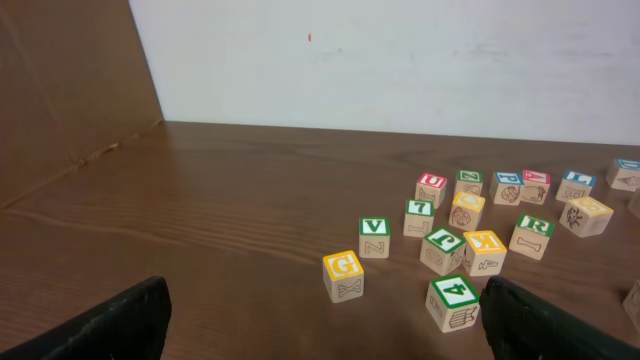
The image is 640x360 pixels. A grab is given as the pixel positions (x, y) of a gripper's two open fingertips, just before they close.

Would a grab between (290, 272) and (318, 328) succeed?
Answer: No

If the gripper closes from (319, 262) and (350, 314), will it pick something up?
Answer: Yes

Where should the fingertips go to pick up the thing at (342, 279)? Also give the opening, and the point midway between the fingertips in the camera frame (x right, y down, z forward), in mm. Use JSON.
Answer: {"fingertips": [[315, 290], [369, 275]], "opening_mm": 53, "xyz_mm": [19, 96, 302]}

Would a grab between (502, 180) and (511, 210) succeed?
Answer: Yes

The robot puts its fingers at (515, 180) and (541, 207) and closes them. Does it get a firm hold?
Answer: Yes

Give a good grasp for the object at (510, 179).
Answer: [[486, 193], [553, 196]]

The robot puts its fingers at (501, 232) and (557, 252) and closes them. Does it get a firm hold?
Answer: Yes

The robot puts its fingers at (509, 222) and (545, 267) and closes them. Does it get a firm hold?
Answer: Yes

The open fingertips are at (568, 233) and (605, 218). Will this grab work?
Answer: Yes

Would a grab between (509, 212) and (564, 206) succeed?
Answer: No

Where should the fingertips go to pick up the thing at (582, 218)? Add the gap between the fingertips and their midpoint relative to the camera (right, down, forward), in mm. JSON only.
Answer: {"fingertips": [[554, 227], [616, 222]], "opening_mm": 71, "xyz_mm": [290, 49, 354]}

